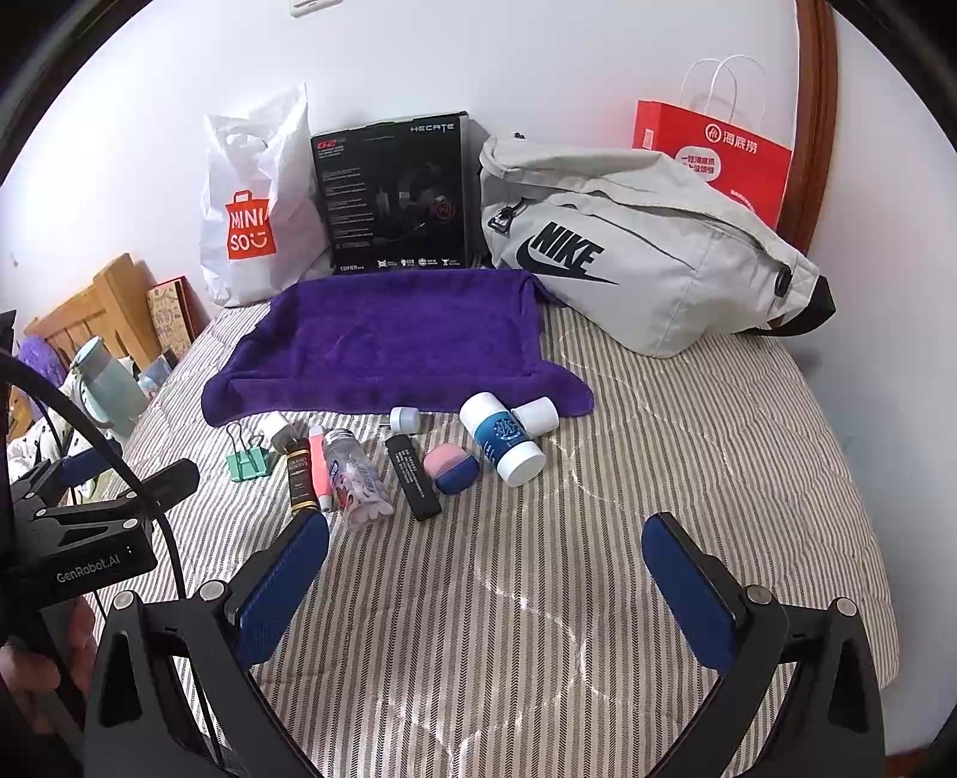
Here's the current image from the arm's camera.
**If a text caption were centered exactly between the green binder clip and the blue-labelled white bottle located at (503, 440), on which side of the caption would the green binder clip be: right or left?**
Left

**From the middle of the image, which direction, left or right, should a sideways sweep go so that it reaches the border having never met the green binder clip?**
Right

